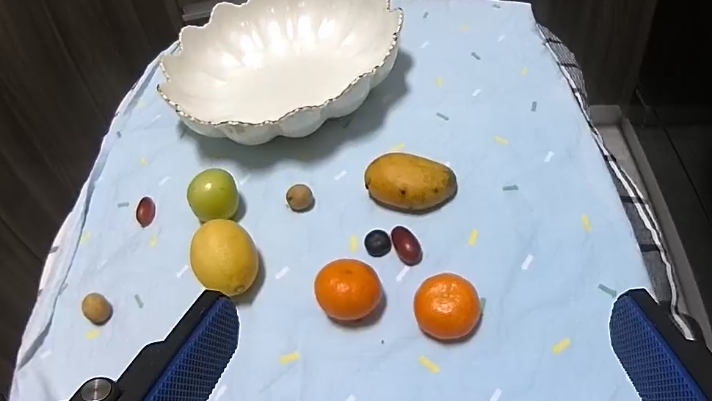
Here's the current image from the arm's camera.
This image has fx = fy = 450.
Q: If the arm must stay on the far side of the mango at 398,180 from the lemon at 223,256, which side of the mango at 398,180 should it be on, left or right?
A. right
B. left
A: A
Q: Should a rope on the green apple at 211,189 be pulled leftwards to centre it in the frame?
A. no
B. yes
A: A
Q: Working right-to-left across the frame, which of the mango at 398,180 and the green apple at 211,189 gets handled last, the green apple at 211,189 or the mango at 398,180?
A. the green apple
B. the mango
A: A
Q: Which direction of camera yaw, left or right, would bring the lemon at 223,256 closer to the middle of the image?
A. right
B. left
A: B
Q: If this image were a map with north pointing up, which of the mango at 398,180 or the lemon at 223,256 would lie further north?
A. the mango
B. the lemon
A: A
